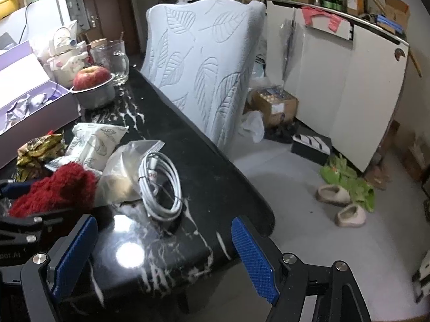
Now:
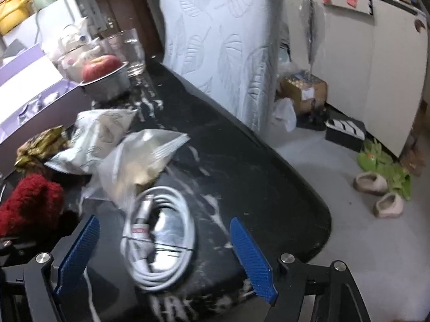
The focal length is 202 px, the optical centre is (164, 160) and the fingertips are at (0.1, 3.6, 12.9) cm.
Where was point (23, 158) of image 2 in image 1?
[24, 159]
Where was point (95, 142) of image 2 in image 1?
[92, 154]
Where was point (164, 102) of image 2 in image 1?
[145, 115]
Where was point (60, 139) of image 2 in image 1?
[58, 145]
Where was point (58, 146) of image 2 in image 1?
[56, 151]
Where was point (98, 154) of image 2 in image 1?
[94, 166]
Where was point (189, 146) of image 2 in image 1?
[167, 157]
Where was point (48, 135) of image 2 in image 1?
[48, 140]
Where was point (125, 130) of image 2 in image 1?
[117, 144]
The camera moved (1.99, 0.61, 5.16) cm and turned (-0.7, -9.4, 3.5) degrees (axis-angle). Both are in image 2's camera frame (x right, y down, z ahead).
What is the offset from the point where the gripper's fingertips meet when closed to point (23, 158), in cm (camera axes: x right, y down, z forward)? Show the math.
Same point in image 1: (24, 159)
Lens distortion: significant, but it mostly cancels in the depth
Without the rotation = (24, 159) rotated by (0.7, 9.4, -3.5) degrees = (69, 164)
Disparity in x = 69 - 23 = 46 px
Pixels from centre = 69 - 164 = -95 px
Depth = (focal length * move right - pixels from centre * move ahead) / disparity = (202 * 1.99 - (-95) * 5.16) / 46 = (401.98 - (-490.2)) / 46 = 892.18 / 46 = 19.4 cm
Right of the camera ~ -16.5 cm
Down from the camera ~ -0.2 cm
From the fingertips = (right, down, depth) - fingertips = (-16.5, -0.2, 19.4) - (0.1, 3.6, 12.9) = (-16.6, -3.8, 6.5) cm
Would closing now pinch that exact spot? no
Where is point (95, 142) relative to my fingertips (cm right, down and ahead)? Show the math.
Same point in image 1: (92, 154)
Lens distortion: small
Without the rotation = (92, 154) rotated by (0.7, 9.4, -3.5) degrees = (127, 155)
Disparity in x = 127 - 95 = 32 px
Pixels from centre = 127 - 164 = -37 px
Depth = (focal length * move right - pixels from centre * move ahead) / disparity = (202 * 1.99 - (-37) * 5.16) / 32 = (401.98 - (-190.92)) / 32 = 592.9 / 32 = 18.5 cm
Right of the camera ~ -6.6 cm
Down from the camera ~ -1.7 cm
From the fingertips = (right, down, depth) - fingertips = (-6.6, -1.7, 18.5) - (0.1, 3.6, 12.9) = (-6.7, -5.3, 5.6) cm
Would closing now pinch that exact spot? no
